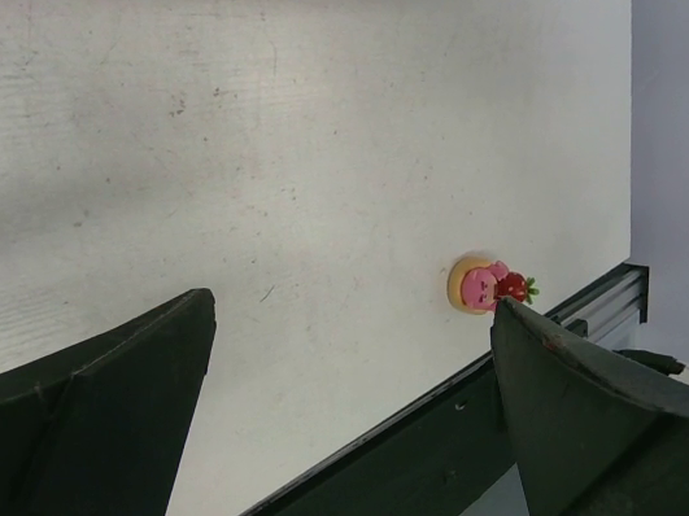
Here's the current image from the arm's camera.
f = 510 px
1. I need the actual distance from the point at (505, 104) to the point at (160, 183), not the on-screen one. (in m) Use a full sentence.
In the real scene, the point at (505, 104) and the point at (160, 183) are separated by 0.344 m, point to point.
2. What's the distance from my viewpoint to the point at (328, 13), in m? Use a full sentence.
The range from the camera to the point at (328, 13) is 0.341 m.
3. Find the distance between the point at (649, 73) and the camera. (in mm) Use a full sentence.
The depth of the point at (649, 73) is 682 mm.
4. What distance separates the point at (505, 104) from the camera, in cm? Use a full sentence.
The point at (505, 104) lies at roughly 48.5 cm from the camera.
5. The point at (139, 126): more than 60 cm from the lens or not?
No.
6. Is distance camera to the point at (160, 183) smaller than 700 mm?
Yes.
